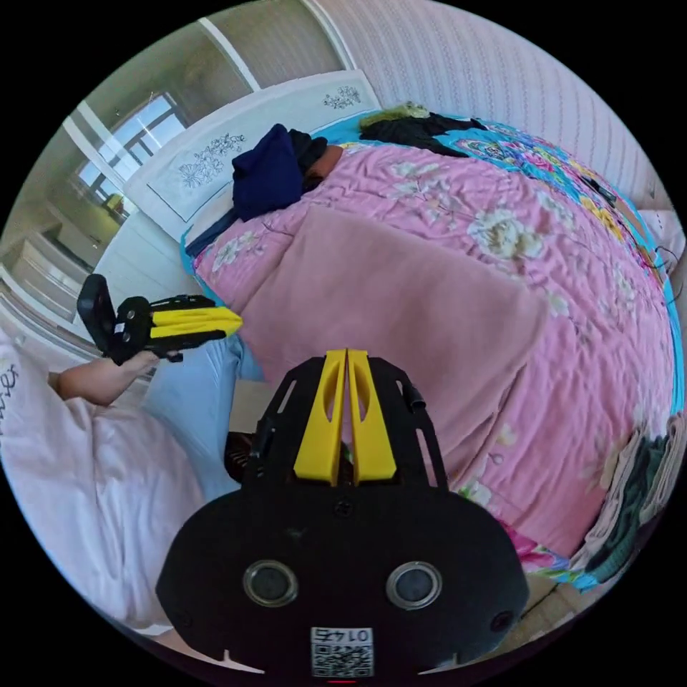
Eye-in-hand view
Input: i need the depth for the spot at x=406, y=497
[inches]
Output: 1.8 in
Input: How much more distant than the spot at x=230, y=502 is the spot at x=458, y=192, in inches?
Output: 11.7 in
Input: Check whether the distance from the camera to the spot at x=197, y=425 exceeds 6 in.
Output: yep
Input: What's the distance from my viewpoint to the spot at x=365, y=346, in inches?
Output: 10.9 in
